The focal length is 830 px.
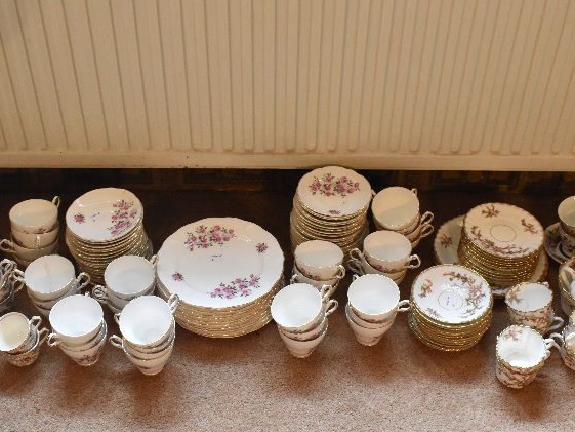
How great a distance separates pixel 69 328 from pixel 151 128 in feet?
1.91

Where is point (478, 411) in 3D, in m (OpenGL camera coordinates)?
(0.46, -0.48, -2.01)

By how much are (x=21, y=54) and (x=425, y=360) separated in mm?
1286

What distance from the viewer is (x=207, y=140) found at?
7.54ft

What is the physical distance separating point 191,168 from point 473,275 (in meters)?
0.91

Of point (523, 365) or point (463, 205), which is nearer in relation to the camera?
point (523, 365)

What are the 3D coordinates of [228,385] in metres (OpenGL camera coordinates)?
(-0.15, -0.42, -2.06)

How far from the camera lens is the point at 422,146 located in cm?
232

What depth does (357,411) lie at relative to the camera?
200 centimetres

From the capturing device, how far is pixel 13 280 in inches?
87.4

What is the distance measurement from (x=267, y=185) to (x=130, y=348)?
0.78 metres

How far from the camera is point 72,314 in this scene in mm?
2100

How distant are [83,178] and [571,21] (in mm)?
1465

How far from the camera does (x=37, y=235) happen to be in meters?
2.26

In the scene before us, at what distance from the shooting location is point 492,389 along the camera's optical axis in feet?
6.76

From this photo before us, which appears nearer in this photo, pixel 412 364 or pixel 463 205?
pixel 412 364

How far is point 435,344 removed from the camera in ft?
7.00

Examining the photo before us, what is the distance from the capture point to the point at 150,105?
2.22 metres

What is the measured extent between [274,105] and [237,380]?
2.39ft

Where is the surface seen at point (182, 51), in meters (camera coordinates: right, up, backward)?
(-0.26, 0.41, -2.11)

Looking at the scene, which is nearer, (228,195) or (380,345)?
(380,345)
